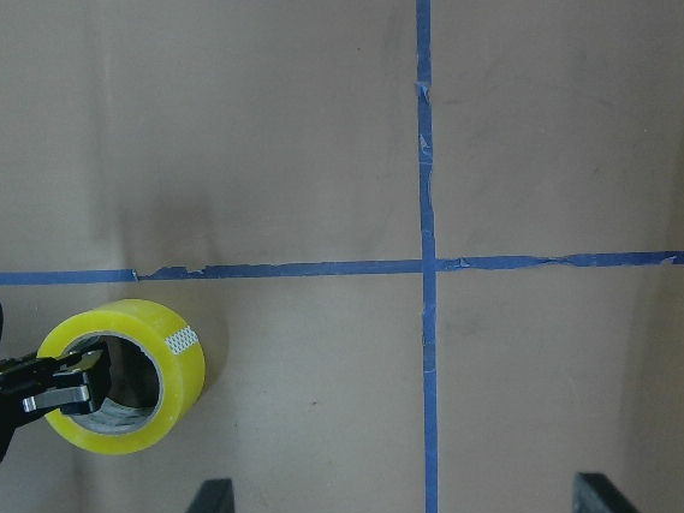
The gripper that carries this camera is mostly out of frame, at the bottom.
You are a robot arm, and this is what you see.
Robot, how far forward along the gripper's pointing direction is the tape at column 146, row 323 from your fingertips?
Answer: About 241 mm
Determine the lateral and vertical displacement of the end effector required to align it with the tape at column 146, row 323 in the gripper's own frame.
Answer: 165 mm to the left / 11 mm up
